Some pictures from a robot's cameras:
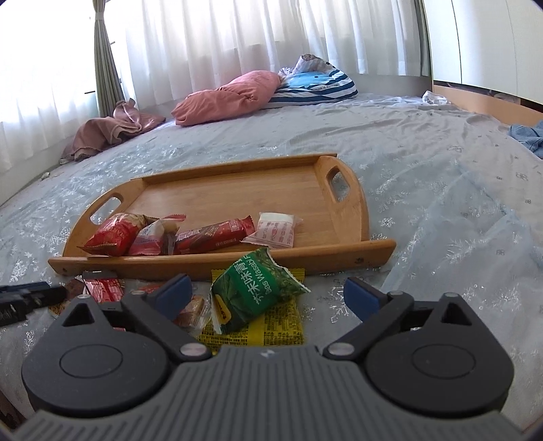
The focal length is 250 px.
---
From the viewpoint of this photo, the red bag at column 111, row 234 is 22.4 cm away.
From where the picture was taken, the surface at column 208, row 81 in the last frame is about 152.8 cm away.
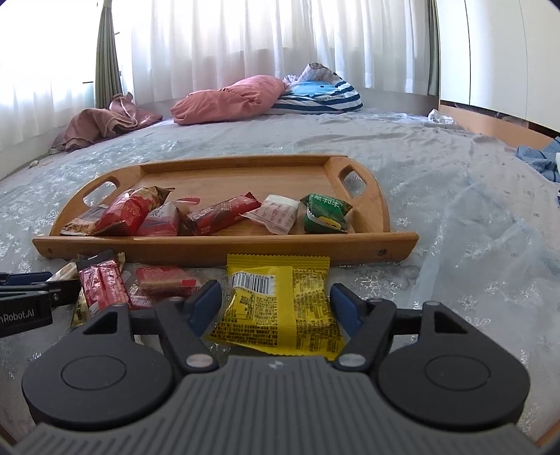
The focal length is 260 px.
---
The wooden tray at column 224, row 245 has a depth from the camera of 18.6 cm.
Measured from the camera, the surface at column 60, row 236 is 21.1 cm away.
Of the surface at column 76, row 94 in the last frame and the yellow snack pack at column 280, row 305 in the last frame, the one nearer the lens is the yellow snack pack at column 280, row 305 in the last frame.
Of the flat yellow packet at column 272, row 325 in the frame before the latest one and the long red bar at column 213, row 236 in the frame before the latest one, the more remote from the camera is the long red bar.
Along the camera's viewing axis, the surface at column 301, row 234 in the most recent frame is 21.7 cm out.
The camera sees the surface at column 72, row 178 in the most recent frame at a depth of 44.4 cm.
